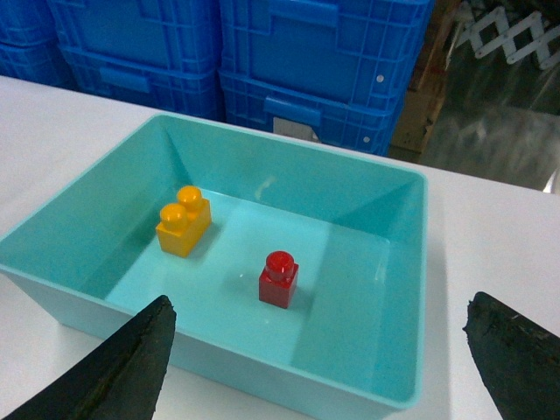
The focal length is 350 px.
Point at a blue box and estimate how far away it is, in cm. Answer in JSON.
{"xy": [237, 362], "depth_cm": 23.1}
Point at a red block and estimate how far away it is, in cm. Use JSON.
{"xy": [278, 280], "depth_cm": 32.7}
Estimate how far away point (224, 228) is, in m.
0.422
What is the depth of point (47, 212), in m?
0.297
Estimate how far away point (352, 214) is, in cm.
42.2
